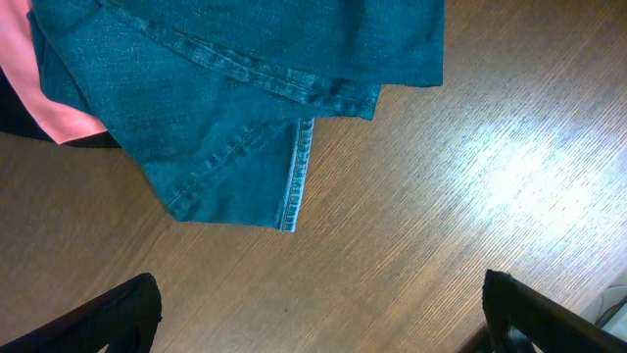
<question>Looking at the fingertips, which is closer: the denim hem at (295, 190) or the black garment at (18, 124)?</question>
<answer>the denim hem</answer>
<question>What distance is the pink garment at (69, 126) from the robot's fingertips? [inches]</question>
<answer>9.5 inches</answer>
